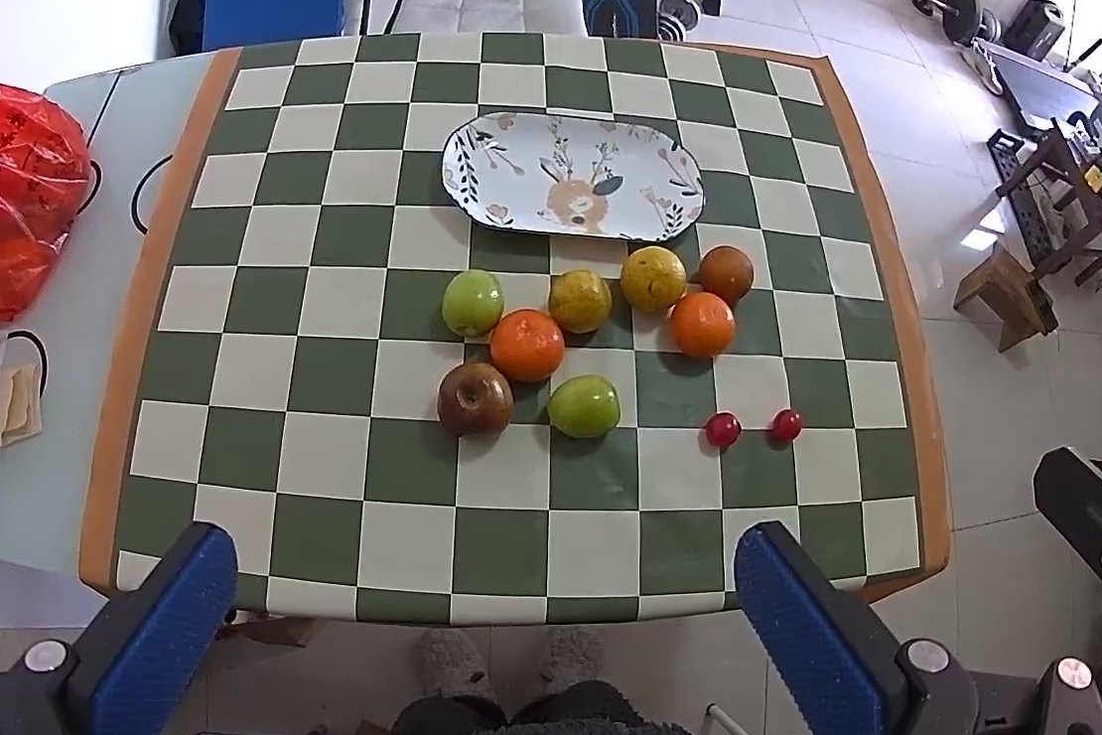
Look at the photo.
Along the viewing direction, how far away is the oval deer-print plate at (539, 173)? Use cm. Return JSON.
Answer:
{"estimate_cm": 61.8}
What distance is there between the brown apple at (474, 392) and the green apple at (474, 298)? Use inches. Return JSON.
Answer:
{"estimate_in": 3.4}
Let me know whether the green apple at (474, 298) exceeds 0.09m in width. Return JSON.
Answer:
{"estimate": false}
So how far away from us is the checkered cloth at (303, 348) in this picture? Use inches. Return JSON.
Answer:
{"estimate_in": 21.7}
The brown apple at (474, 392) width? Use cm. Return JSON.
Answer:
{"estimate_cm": 6.0}
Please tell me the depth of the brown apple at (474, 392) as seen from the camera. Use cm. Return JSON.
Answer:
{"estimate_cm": 48.0}
